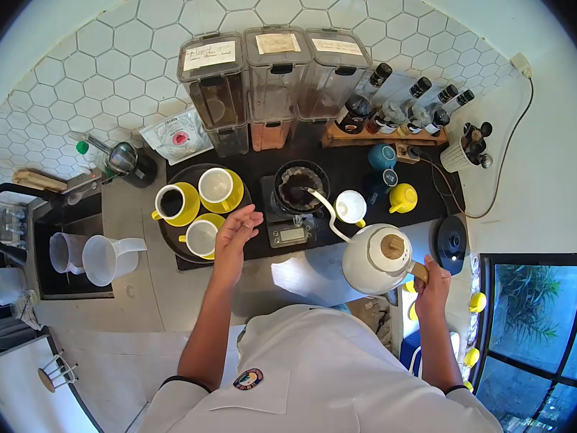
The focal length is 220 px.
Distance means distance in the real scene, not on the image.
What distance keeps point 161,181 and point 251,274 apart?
0.392 m

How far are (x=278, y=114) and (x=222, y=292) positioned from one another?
38.0cm

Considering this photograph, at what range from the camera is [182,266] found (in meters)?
0.562

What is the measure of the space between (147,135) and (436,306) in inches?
27.08

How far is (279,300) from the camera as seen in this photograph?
23.30 inches

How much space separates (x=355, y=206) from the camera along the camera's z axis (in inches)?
24.05

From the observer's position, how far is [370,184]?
0.654m

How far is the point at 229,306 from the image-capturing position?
0.362m

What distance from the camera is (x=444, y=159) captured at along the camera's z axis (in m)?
0.684

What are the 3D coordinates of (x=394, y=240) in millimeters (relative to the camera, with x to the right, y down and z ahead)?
(161, 35, 307)

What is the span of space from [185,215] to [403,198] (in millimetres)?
641

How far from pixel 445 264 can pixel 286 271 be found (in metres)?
0.583

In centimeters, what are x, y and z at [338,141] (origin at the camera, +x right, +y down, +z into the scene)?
(15.4, -23.0, 63.9)

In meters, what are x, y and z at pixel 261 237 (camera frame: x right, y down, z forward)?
(-0.073, 0.058, 0.598)

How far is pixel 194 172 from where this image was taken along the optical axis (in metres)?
0.518

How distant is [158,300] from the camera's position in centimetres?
53.3

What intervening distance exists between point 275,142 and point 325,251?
34.5 cm

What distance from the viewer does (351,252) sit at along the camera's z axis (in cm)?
40.8
